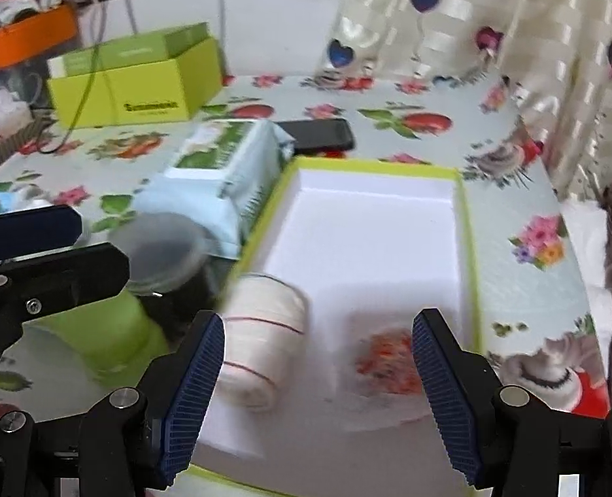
quick check: the spot at pixel (51, 435) or the crinkly red-and-white packet located at (386, 358) closer to cam? the spot at pixel (51, 435)
quick check: the spot at pixel (94, 218) or the spot at pixel (178, 196) closer to cam? the spot at pixel (178, 196)
quick check: the spot at pixel (280, 354) or the spot at pixel (318, 17) closer to cam? the spot at pixel (280, 354)
quick check: the spot at pixel (168, 275) or the spot at pixel (355, 36) closer to cam? the spot at pixel (168, 275)
distance the spot at pixel (94, 218) and the crinkly red-and-white packet located at (386, 358) 12.6 inches
